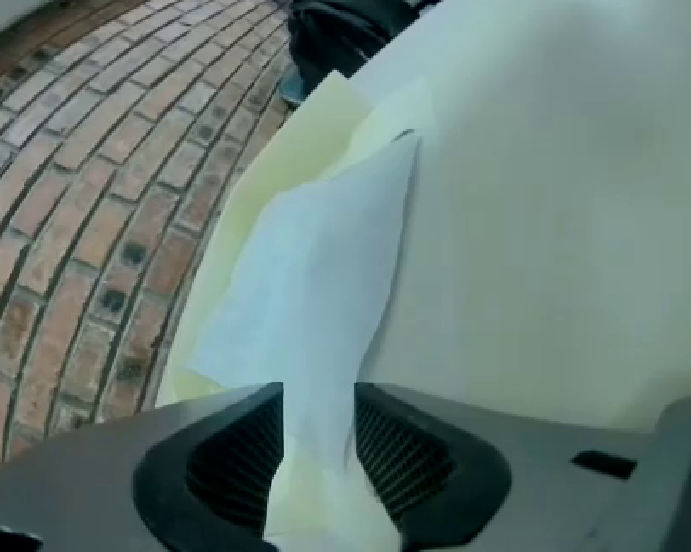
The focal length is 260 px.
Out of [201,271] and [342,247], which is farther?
[201,271]

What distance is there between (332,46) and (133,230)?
57.7 centimetres

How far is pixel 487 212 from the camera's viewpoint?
0.118 metres

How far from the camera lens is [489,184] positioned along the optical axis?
0.399ft

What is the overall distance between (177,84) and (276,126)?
0.255 m

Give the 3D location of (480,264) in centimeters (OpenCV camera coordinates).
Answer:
(6.2, -0.5, 11.3)

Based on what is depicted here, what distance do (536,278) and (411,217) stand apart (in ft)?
0.258

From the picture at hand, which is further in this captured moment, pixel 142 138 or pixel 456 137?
pixel 142 138

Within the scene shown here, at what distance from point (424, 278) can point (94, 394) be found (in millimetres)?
419

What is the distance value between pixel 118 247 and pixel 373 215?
1.230ft

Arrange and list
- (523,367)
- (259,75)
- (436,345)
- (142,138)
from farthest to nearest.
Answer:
(259,75)
(142,138)
(436,345)
(523,367)

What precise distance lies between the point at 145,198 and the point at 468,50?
0.470 m

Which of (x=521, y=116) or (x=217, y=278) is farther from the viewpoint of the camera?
(x=217, y=278)

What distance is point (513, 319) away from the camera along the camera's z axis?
0.095 metres

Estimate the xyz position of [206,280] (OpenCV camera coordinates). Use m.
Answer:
(-0.169, 0.006, 0.286)

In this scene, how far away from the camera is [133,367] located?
11.10 inches

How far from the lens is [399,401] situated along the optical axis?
0.086 metres

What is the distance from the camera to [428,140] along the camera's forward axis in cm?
16.3

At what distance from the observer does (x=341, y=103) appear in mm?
219

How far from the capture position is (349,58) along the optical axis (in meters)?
0.500

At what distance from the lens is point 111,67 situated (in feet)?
0.971

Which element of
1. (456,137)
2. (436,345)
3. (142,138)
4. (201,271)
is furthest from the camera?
(142,138)

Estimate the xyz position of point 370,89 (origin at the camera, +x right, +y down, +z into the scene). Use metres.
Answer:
(0.034, -0.219, 0.262)
